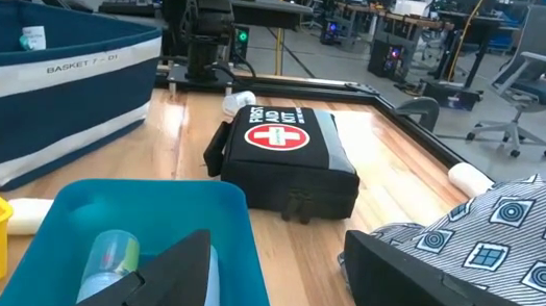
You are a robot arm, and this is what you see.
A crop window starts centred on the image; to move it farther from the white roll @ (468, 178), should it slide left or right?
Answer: Left
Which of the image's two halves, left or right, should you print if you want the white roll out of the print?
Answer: Left
